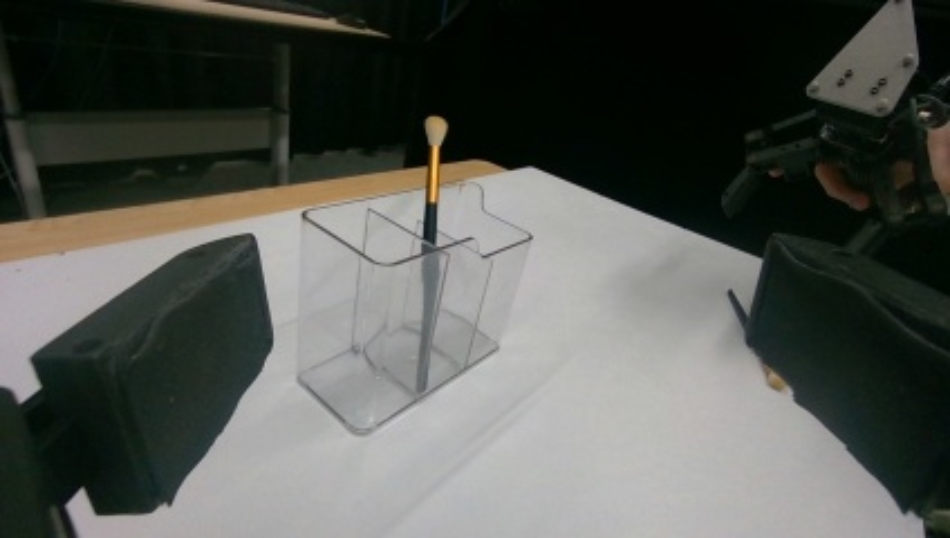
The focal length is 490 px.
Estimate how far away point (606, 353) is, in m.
0.363
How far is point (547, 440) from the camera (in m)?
0.273
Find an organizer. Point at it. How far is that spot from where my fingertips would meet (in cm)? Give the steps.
Where the fingertips would meet: pixel (496, 248), depth ≈ 10.8 cm
Organizer: pixel (406, 299), depth ≈ 22.3 cm
Ahead = object depth - fingertip depth = 22.3 - 10.8 = 11.5 cm
Right of the fingertips ≈ -3.6 cm
Down from the fingertips ≈ 1.8 cm
Total distance = sqrt(ahead^2 + right^2 + down^2) = sqrt(11.5^2 + (-3.6)^2 + 1.8^2) = 12.2 cm
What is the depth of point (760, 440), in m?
0.310
